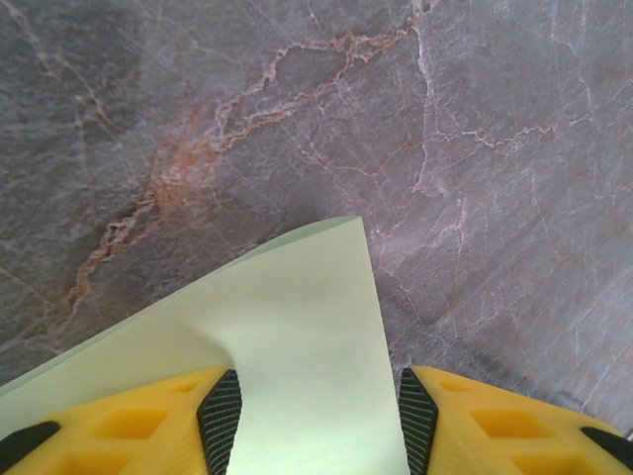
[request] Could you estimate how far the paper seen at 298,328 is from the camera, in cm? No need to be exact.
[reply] 10
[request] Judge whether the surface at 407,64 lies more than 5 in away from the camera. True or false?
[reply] False.
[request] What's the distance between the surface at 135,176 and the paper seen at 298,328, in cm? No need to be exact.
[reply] 5
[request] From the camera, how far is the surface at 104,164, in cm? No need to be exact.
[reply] 6
